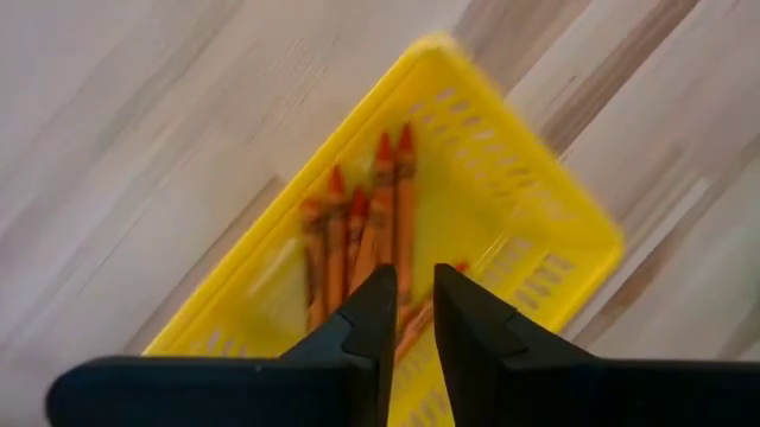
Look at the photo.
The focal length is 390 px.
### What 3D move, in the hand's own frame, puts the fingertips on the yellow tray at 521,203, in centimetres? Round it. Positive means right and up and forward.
[+5, +0, +6]

